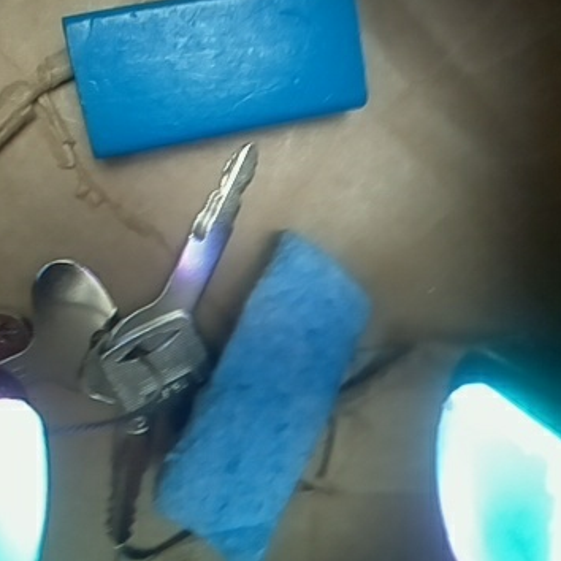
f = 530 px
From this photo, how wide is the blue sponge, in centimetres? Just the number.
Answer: 2.8
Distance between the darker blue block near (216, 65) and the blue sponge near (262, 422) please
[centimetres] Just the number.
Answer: 7.5
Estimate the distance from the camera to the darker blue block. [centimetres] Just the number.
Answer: 10.9
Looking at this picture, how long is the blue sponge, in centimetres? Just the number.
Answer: 6.4
